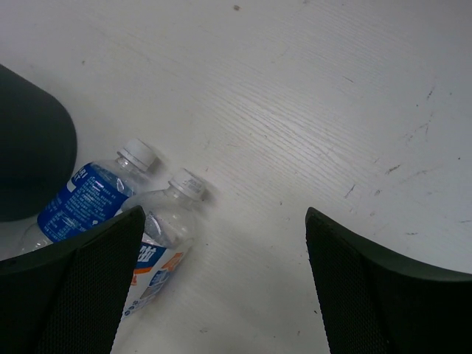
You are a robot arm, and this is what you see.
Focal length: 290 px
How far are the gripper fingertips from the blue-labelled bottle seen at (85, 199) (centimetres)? 15.6 cm
